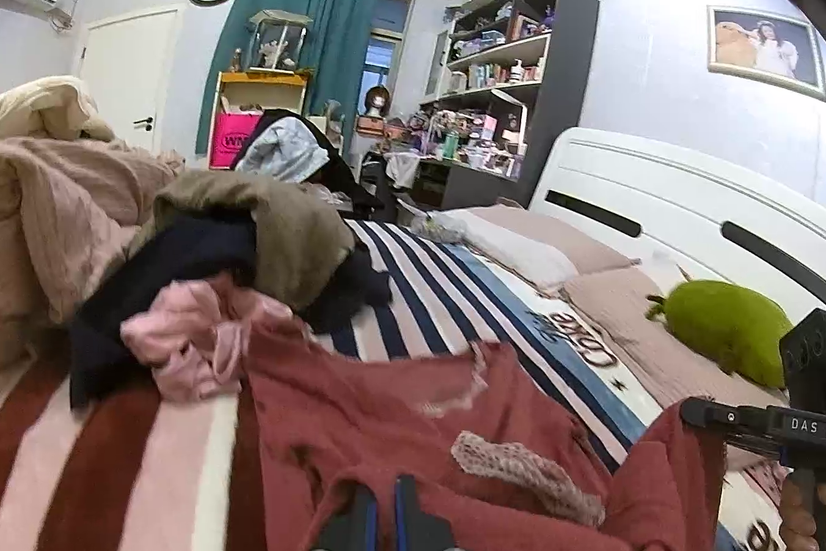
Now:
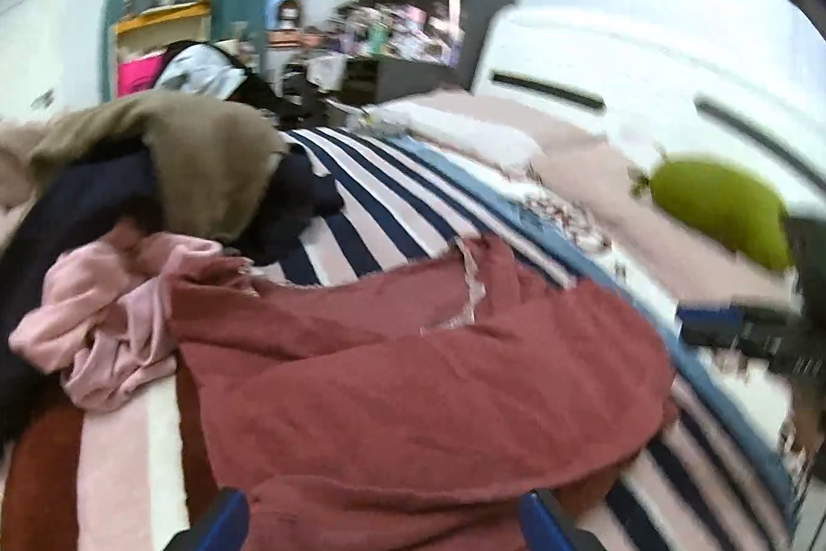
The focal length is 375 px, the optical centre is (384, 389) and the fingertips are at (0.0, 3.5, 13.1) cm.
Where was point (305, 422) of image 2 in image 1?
[332, 447]
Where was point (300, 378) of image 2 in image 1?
[332, 416]
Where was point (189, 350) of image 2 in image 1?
[254, 377]
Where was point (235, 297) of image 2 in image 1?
[295, 350]
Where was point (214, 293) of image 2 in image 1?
[280, 343]
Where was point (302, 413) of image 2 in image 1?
[329, 440]
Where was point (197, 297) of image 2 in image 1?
[268, 342]
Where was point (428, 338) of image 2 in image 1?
[431, 412]
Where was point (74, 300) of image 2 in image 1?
[181, 318]
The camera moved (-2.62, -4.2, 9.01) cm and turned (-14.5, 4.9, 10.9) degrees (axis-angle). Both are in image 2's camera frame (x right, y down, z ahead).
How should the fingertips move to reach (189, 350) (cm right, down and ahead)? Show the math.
Match in image 1: (254, 377)
Lens distortion: too large to triangulate
Depth by eye ≈ 23.5 cm
Right of the camera ≈ -13.6 cm
Down from the camera ≈ -2.7 cm
From the fingertips = (right, down, depth) - fingertips = (-13.6, -2.7, 23.5) - (0.0, 3.5, 13.1) = (-13.6, -6.2, 10.4) cm
Between the fingers? no
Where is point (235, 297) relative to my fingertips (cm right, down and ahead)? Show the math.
Match in image 1: (295, 350)
Lens distortion: too large to triangulate
Depth by eye ≈ 23.6 cm
Right of the camera ≈ -10.2 cm
Down from the camera ≈ -6.3 cm
From the fingertips = (right, down, depth) - fingertips = (-10.2, -6.3, 23.6) - (0.0, 3.5, 13.1) = (-10.2, -9.8, 10.5) cm
Between the fingers? no
